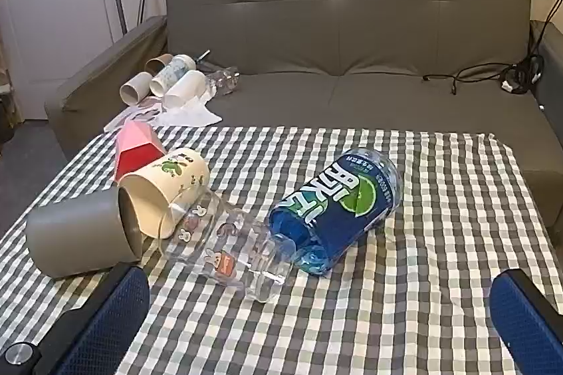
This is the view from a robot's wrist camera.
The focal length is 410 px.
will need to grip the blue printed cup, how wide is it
Just about 0.063 metres.
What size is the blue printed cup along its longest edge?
Around 0.114 metres, longest side.
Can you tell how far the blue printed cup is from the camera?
Looks like 0.317 metres.
